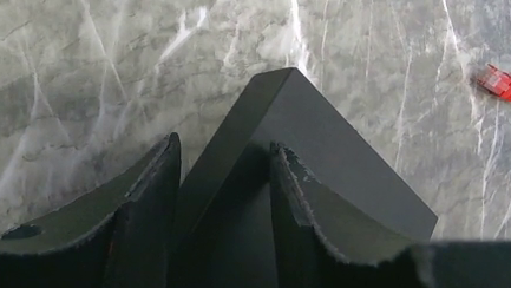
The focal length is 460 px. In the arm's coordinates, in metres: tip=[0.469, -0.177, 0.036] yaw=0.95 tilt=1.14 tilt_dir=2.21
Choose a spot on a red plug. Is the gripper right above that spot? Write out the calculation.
Red plug: at (499, 83)
Going straight down, the gripper lands at: (215, 150)
Error right in the picture ≈ 0.201 m
Error up in the picture ≈ 0.048 m
Picture right, in the arm's axes = (cos(yaw), sin(yaw)) = (cos(0.95), sin(0.95)) = (0.582, 0.813)
Picture up, in the arm's axes = (-sin(yaw), cos(yaw)) = (-0.813, 0.582)
Move = error right * picture right + error up * picture up = 0.201 * (0.582, 0.813) + 0.048 * (-0.813, 0.582) = (0.078, 0.191) m
Target = tip + move = (0.469, -0.177) + (0.078, 0.191) = (0.547, 0.014) m
Distance to move = sqrt(0.078^2 + 0.191^2) = 0.206 m
Lined up (within 0.02 m)? 0.206 >= 0.02, so no
